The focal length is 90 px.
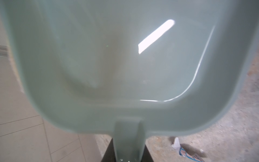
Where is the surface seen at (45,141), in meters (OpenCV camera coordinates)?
(-0.321, 0.208, 0.363)

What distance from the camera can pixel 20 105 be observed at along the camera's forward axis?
1.168 ft

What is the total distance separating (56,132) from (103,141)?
0.207 metres

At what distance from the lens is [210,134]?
229 millimetres

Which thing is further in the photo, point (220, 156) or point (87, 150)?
point (87, 150)

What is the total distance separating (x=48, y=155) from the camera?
35.2 cm

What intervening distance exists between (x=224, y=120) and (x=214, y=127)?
1.10 inches

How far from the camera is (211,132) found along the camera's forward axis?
22.8 centimetres

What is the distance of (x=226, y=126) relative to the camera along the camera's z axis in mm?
214

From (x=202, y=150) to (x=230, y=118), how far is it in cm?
10.1

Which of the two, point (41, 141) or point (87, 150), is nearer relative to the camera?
point (41, 141)

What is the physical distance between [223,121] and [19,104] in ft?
2.197

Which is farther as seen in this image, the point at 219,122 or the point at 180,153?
the point at 180,153

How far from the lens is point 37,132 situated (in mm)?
358

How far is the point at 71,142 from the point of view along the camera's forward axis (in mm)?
424

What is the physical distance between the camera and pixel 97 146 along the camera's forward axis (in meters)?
0.455

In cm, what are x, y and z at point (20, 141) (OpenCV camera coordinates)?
(-37.3, 18.2, 31.7)

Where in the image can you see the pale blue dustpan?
[126, 63]
